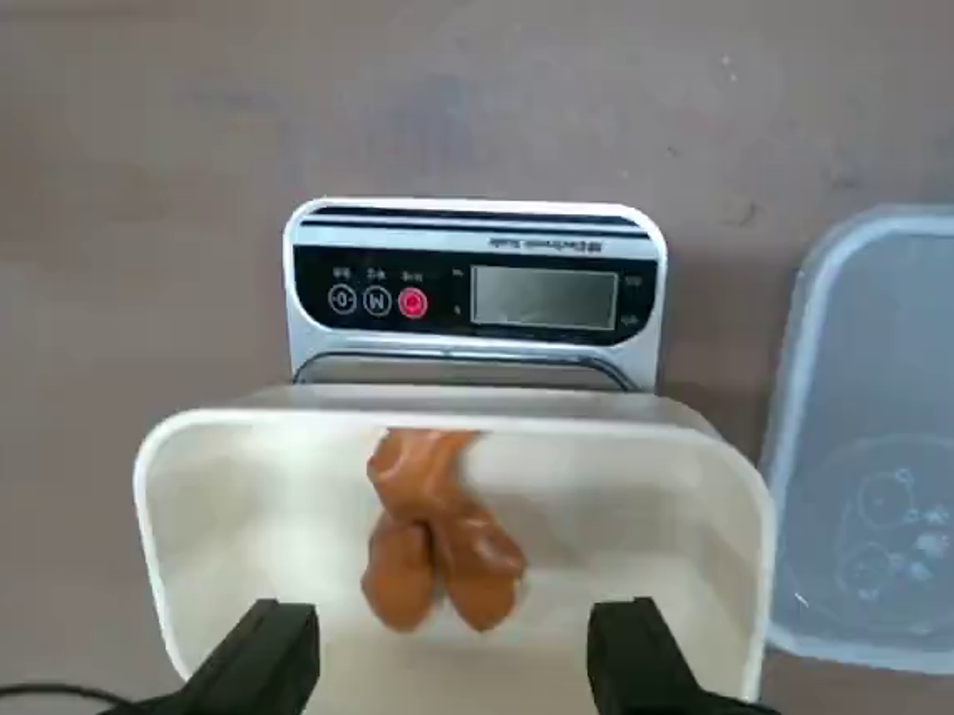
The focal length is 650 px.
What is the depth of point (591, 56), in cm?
23.0
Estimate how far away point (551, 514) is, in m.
0.255
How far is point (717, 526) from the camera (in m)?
0.211
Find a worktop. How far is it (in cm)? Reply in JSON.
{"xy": [111, 220], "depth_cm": 27.7}
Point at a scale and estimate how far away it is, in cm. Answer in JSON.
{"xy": [474, 293], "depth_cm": 24.6}
